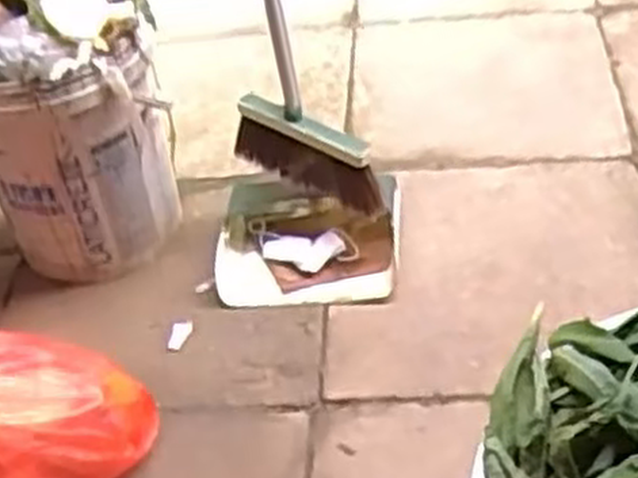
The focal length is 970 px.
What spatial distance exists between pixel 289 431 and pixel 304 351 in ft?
0.446

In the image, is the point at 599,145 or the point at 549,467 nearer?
the point at 549,467

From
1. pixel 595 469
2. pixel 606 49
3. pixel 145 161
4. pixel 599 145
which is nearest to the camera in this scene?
pixel 595 469

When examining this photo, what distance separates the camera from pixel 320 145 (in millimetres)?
1387

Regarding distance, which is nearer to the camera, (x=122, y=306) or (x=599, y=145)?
(x=122, y=306)

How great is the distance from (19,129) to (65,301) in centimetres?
33.4

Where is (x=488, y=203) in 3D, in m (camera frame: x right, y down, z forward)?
(0.275, -0.057, 1.579)

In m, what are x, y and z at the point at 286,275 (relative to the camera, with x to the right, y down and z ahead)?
(-0.050, 0.055, 1.467)

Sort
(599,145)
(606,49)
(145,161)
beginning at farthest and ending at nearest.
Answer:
(606,49) > (599,145) > (145,161)

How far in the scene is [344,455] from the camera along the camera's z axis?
121.2 centimetres

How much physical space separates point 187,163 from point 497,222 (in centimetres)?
55.2

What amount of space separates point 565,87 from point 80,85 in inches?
36.90

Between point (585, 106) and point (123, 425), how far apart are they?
1.051 metres

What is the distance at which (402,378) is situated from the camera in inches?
50.65

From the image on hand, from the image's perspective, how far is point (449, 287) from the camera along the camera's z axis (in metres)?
1.394

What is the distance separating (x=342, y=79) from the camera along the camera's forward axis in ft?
6.114

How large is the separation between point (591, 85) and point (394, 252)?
0.622 meters

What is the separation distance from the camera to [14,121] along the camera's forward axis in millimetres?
1318

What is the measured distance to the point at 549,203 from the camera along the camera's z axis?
5.106ft

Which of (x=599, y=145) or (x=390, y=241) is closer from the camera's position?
(x=390, y=241)

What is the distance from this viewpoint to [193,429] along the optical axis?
4.177 ft

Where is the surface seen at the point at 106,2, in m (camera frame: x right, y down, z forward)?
(-0.299, -0.332, 1.361)

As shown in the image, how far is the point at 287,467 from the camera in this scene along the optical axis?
3.947 ft
